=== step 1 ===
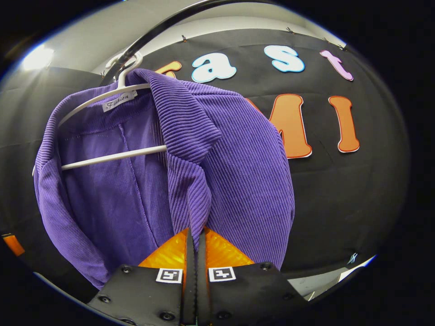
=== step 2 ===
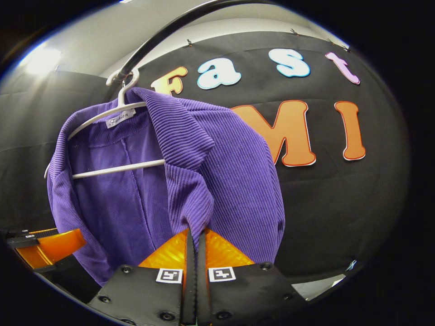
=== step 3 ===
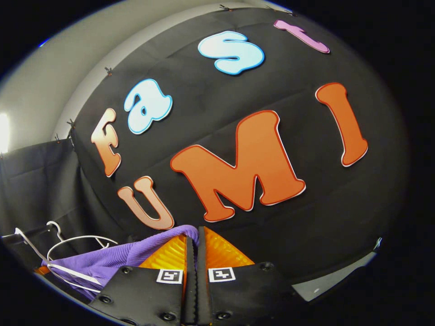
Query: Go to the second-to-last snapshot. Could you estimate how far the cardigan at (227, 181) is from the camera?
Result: about 0.193 metres
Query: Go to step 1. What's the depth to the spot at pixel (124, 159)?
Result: about 0.171 metres
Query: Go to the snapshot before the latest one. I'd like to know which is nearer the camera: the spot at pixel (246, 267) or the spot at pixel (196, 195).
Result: the spot at pixel (246, 267)
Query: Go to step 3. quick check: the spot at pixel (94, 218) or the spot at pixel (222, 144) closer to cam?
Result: the spot at pixel (222, 144)
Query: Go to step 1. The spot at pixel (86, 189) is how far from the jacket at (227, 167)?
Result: about 0.214 metres
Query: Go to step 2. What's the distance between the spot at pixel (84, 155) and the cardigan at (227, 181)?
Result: about 0.240 metres
